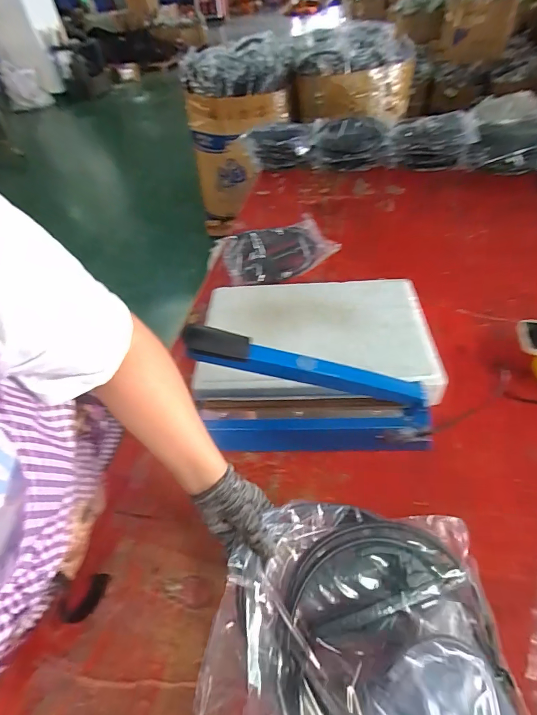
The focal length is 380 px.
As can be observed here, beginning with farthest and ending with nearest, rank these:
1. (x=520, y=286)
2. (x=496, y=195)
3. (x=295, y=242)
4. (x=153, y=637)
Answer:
(x=496, y=195) → (x=295, y=242) → (x=520, y=286) → (x=153, y=637)

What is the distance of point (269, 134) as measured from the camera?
133.6cm

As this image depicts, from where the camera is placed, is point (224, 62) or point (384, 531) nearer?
point (384, 531)

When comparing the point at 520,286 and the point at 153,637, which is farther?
the point at 520,286

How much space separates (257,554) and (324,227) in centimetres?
90.1

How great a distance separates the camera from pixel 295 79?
1.799 m

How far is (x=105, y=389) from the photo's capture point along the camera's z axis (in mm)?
386

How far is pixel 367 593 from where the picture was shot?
46.2 cm

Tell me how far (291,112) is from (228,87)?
350 mm

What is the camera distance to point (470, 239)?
100.1 centimetres

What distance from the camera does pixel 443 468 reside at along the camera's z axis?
1.941ft

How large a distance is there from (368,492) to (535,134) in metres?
1.394

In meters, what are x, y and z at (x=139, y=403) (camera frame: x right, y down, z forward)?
(-0.134, 0.047, 0.395)

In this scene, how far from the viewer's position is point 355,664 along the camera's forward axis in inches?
16.40

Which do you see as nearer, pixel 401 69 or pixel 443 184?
pixel 443 184

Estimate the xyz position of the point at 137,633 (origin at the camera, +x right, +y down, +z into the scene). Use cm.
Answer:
(-16.3, 34.1, 49.3)

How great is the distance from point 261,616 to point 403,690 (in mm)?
156

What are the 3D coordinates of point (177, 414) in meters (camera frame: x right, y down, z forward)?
(-0.099, 0.060, 0.415)

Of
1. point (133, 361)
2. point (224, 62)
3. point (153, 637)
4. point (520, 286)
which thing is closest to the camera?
point (133, 361)

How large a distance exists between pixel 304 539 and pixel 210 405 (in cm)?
23.7

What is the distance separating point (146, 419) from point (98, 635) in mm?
304

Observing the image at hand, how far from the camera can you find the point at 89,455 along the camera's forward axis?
49.0 cm

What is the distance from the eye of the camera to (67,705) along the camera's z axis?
1.497 ft
